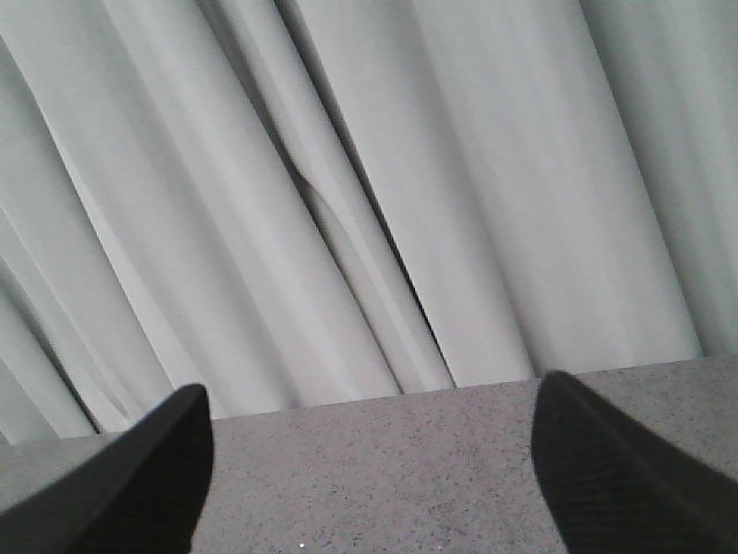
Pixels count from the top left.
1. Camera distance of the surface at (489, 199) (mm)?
607 mm
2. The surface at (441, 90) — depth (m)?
0.579 m
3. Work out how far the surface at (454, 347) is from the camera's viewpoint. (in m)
0.662 m
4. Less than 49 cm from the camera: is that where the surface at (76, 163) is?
Nope
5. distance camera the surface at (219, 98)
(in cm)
63.7 cm
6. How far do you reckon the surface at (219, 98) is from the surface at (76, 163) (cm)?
22.0 cm
